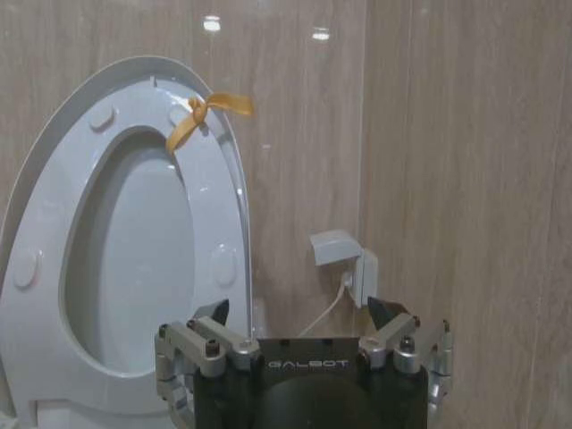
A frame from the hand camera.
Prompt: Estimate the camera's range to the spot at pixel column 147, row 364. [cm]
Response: The depth is 48.3 centimetres.

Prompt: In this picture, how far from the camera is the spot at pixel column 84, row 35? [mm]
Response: Its depth is about 727 millimetres.

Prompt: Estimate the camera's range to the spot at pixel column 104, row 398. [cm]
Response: It's about 40.9 centimetres away.

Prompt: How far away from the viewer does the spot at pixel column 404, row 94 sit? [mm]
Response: 580 millimetres, roughly.

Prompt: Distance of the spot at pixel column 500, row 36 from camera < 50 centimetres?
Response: Yes

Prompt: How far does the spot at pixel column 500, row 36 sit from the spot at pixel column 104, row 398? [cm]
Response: Straight line: 63.4 centimetres.

